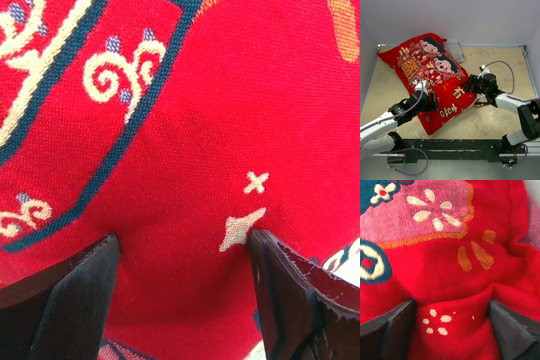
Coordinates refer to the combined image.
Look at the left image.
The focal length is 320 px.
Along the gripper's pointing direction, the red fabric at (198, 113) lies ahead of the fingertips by 0.9 inches.
